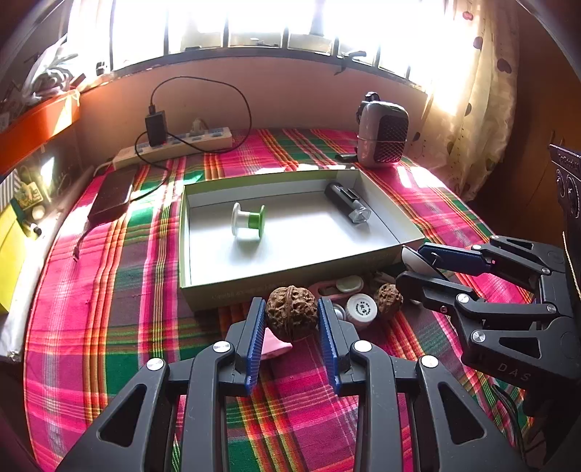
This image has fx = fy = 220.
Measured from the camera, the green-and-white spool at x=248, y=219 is 8.5 inches away.
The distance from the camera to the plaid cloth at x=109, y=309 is 6.1 inches.
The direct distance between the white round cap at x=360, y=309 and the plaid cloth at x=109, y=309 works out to 9.0 inches.
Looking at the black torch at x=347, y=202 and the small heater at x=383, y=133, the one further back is the small heater.
